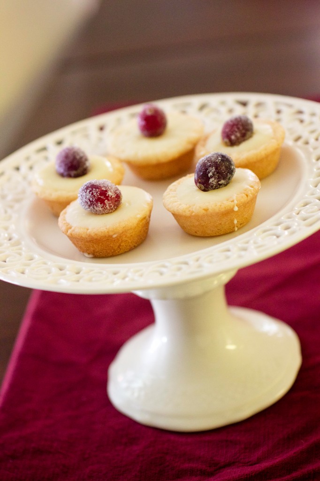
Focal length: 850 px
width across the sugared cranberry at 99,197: 16 mm
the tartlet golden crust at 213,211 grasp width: 39 mm
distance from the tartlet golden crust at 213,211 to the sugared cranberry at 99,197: 53 mm
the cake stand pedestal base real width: 101 mm
